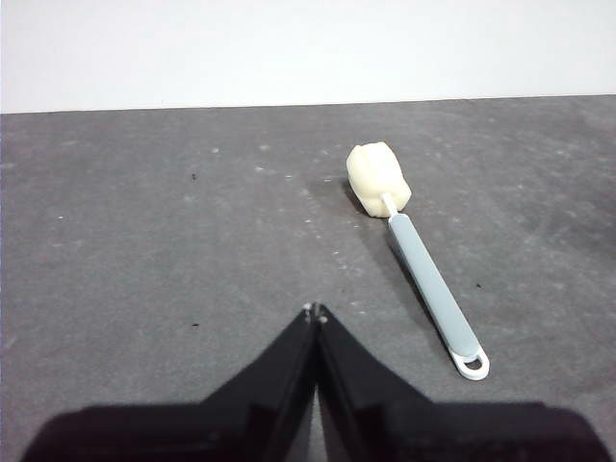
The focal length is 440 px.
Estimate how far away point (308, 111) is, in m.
0.735
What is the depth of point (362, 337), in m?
0.295
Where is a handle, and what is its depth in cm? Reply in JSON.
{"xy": [465, 348], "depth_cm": 27.8}
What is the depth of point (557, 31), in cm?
78.5
